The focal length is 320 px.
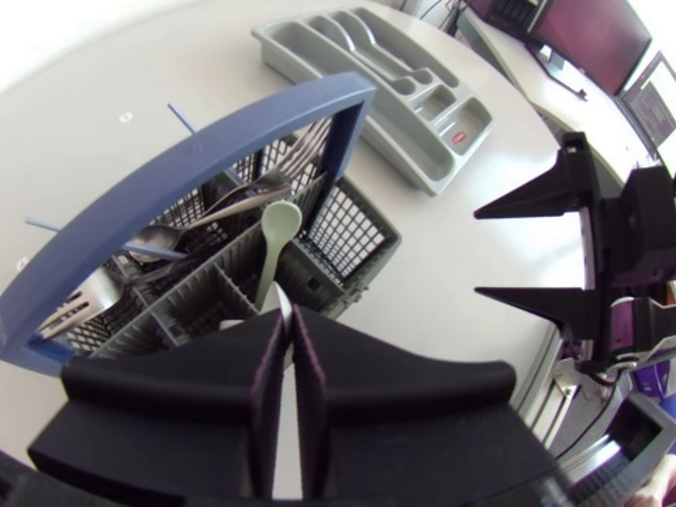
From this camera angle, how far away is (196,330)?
25.8cm

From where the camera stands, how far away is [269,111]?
4.30 inches

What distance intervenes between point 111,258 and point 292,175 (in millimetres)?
132

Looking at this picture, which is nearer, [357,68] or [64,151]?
[64,151]

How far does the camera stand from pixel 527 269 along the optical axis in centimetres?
42.5

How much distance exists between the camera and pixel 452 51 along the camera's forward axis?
0.647 m

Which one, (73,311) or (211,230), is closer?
(73,311)

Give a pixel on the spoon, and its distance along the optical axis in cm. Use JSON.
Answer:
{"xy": [276, 233], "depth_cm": 20.1}

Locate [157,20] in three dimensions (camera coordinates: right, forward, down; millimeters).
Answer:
(-331, 417, -449)

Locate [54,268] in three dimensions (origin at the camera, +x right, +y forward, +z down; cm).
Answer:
(-8.5, 6.9, 0.7)

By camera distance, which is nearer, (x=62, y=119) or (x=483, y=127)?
(x=62, y=119)

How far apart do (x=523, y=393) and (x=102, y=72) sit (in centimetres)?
76.6

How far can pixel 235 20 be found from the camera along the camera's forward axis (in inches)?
18.39

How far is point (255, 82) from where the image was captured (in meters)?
0.407

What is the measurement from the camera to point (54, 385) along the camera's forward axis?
0.197 meters

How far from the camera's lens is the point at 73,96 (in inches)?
12.19

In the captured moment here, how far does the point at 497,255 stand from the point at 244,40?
1.750ft

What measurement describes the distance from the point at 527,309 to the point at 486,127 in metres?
0.417
